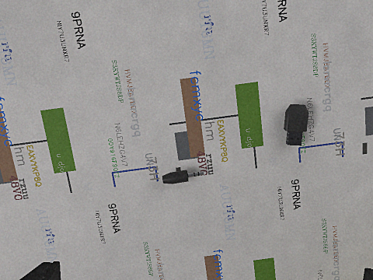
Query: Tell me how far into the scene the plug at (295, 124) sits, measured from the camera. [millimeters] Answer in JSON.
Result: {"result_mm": 330}
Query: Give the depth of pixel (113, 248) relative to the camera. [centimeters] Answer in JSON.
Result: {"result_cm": 36}
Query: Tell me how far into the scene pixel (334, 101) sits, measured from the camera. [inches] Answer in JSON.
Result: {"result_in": 13}
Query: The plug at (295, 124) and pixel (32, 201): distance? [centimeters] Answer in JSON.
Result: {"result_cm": 23}
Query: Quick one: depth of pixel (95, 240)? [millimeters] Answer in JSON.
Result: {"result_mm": 361}
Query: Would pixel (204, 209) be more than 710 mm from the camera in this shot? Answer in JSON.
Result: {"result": false}
